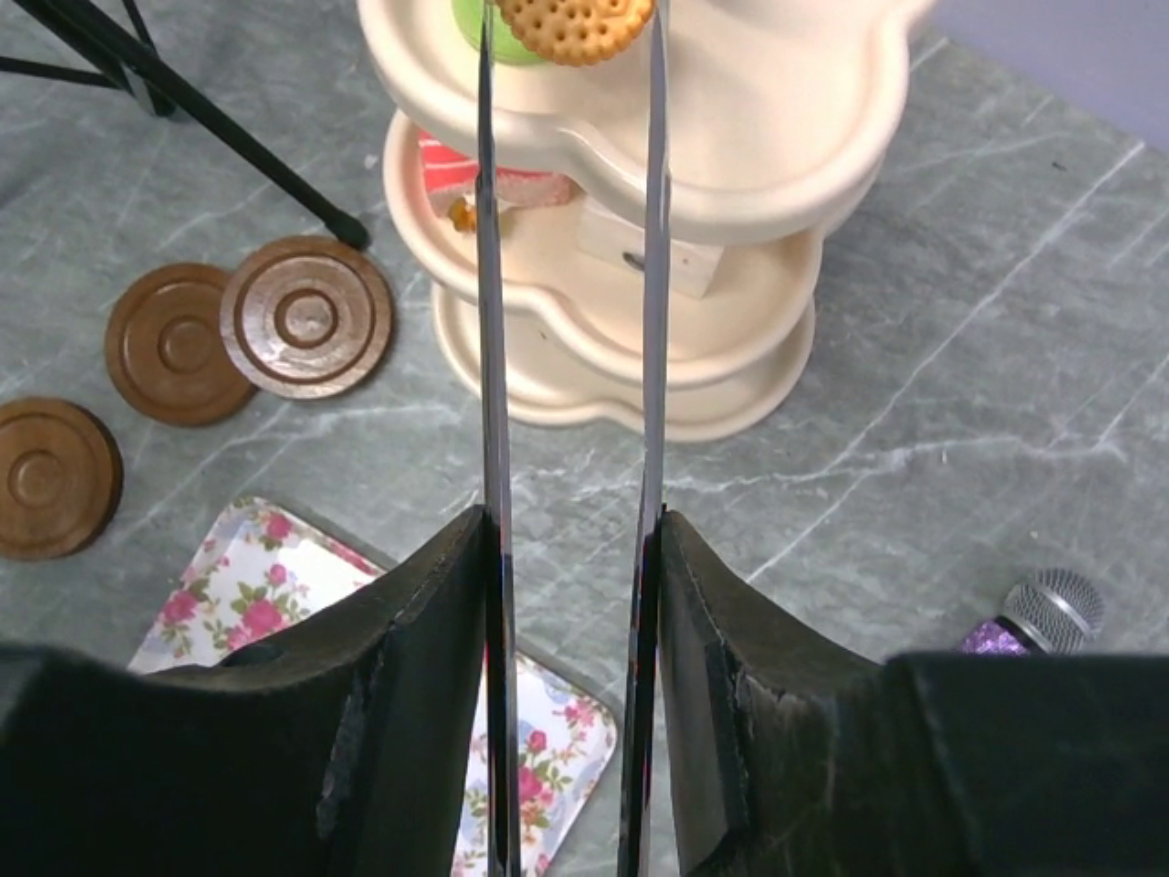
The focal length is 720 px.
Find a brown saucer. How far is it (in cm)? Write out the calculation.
Location: (59, 455)
Endpoints: (61, 401), (61, 556)
Apparent span = 556 − 401 = 155 px
True span ≈ 10.4 cm
Distance from the camera = focal length × true span / apparent span = 720 × 10.4 / 155 = 48.3 cm
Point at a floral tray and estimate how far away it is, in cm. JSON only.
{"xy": [265, 567], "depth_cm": 47.6}
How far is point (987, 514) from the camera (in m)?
0.470
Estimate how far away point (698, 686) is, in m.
0.076
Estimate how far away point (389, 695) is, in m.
0.076
